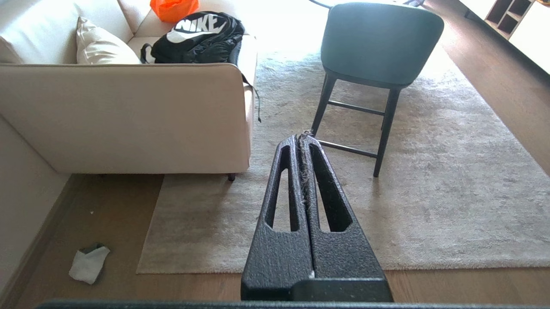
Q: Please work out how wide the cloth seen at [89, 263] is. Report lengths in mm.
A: 115 mm
